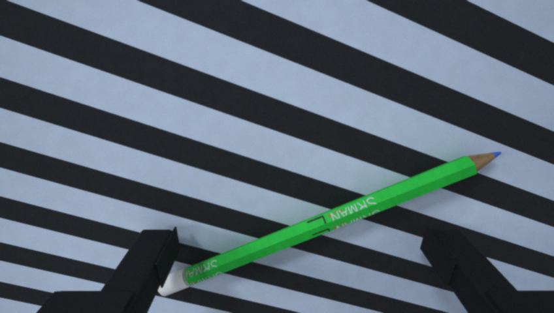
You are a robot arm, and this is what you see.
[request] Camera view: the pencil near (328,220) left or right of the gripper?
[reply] Right.
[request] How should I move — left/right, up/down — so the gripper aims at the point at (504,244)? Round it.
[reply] Right: 9 cm / down: 1 cm.
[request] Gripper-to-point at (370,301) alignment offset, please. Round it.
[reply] Right: 4 cm / down: 5 cm.
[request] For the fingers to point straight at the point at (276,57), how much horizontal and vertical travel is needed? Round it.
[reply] Left: 1 cm / up: 7 cm.
